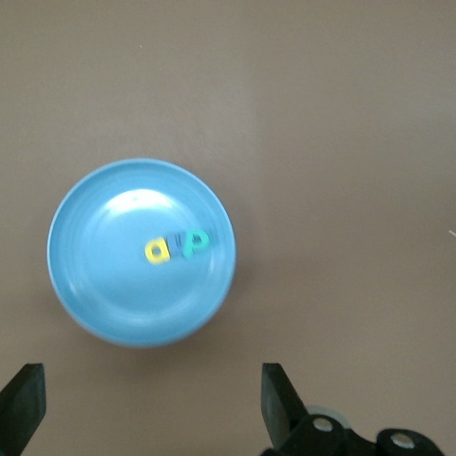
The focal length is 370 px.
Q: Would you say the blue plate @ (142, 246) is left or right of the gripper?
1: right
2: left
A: 2
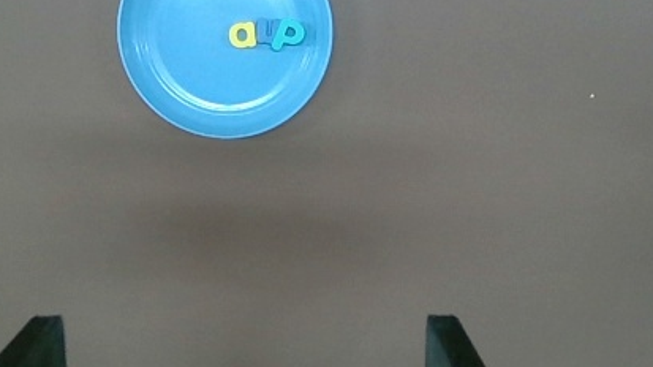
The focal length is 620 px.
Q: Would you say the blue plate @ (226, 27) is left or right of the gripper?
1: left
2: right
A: 1
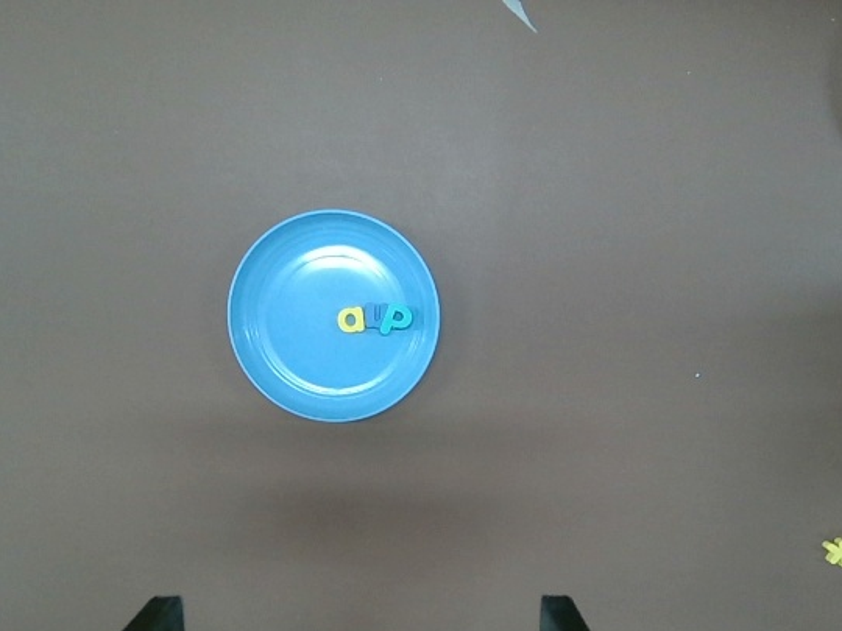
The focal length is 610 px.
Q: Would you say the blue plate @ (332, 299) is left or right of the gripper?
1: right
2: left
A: 2
